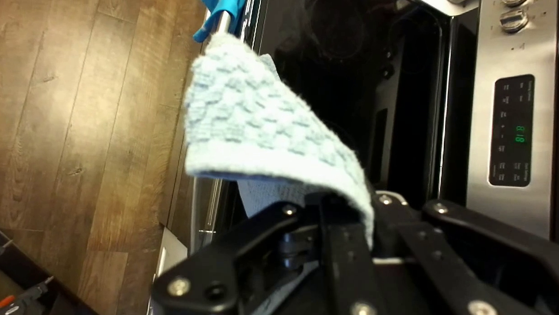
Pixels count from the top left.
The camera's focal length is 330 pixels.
Which has more distance from the camera: pixel (391,105) or pixel (56,97)? Reply in plain English.
Answer:
Comparing pixel (56,97) with pixel (391,105), the object at greater depth is pixel (56,97).
How far is pixel (92,68) from me, looking through this camera, in metres? Reply in plain English.
Answer:
From the lens, pixel (92,68) is about 1.37 m away.
distance camera pixel (104,72)
[metres] Reply in plain English.
Answer:
From the viewpoint of this photo, pixel (104,72) is 1.39 m away.
For pixel (56,275) and pixel (338,47), which is farther from the camera? Reply in plain English.
Answer:
For pixel (56,275) versus pixel (338,47), the deeper object is pixel (56,275).
Length of the straight line joining pixel (104,72) and pixel (56,275), in metres? Reply in plain English.
Answer:
The distance from pixel (104,72) to pixel (56,275) is 0.81 m.
For this image, determine the depth of pixel (208,185). [metres] Reply in plain English.
Answer:
Along the camera's viewing axis, pixel (208,185) is 0.65 m out.
Please compute the straight-line distance between pixel (338,47) and pixel (391,105). [metres] Reply in plain English.
Answer:
distance from pixel (338,47) to pixel (391,105) is roughly 0.37 m
